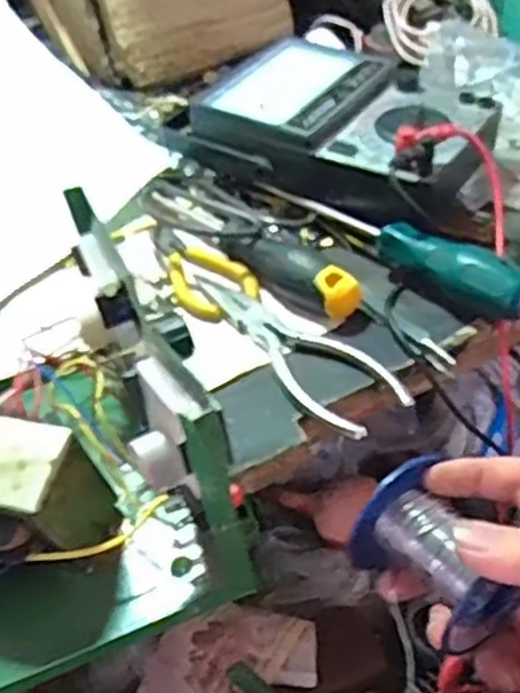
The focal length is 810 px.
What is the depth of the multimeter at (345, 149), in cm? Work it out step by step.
Endpoints: (188, 117), (474, 222)
Real size ~ 18.9 cm
Size in the image = sqrt((474 - 188)**2 + (222 - 117)**2) = 305 px
Depth = focal length * real size / size in the image = 810 * 18.9 / 305 = 50.2 cm
